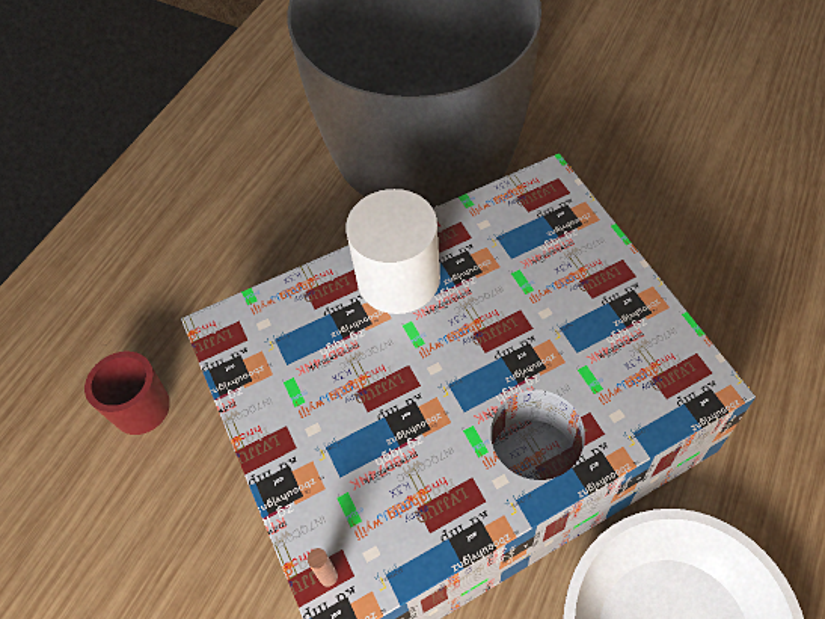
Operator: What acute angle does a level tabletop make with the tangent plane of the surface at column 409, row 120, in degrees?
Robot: roughly 89°
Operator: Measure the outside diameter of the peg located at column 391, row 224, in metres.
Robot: roughly 0.042 m
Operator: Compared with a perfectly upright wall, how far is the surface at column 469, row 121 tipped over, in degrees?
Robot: roughly 1°
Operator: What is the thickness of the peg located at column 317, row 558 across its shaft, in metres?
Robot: roughly 0.007 m
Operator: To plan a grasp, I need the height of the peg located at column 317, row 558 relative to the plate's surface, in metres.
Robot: roughly 0.030 m
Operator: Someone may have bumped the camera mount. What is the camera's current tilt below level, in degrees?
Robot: roughly 60°
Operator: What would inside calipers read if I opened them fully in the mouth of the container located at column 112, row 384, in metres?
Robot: roughly 0.027 m
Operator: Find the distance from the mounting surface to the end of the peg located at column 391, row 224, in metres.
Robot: roughly 0.046 m
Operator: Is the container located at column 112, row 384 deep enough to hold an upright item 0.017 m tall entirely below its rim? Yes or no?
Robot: yes
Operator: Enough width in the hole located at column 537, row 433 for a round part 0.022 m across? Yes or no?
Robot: yes
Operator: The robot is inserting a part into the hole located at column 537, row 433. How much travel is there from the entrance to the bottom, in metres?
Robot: roughly 0.036 m
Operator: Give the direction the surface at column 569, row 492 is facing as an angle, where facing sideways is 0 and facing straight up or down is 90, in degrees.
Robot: roughly 89°
